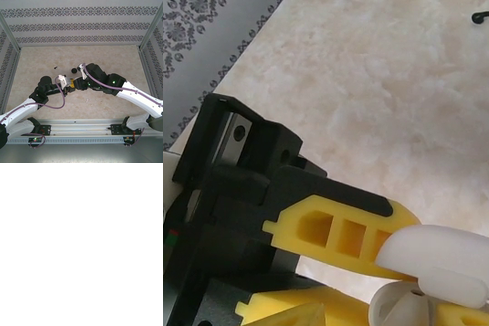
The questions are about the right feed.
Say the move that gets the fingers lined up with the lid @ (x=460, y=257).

20 millimetres to the right; 18 millimetres up

